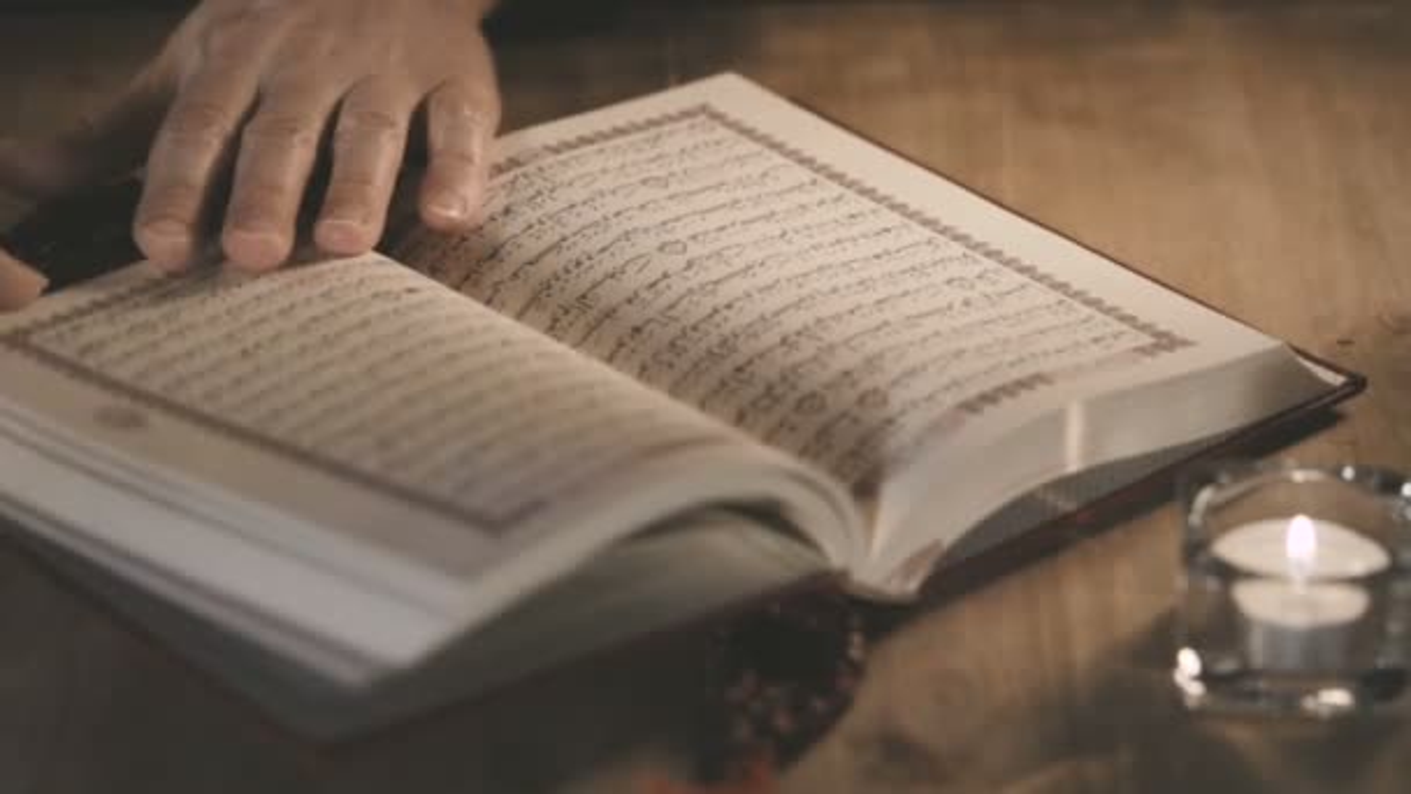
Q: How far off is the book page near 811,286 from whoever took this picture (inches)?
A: 38.5 inches
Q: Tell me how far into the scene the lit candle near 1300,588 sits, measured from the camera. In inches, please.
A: 34.2 inches
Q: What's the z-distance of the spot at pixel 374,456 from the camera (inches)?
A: 34.8 inches
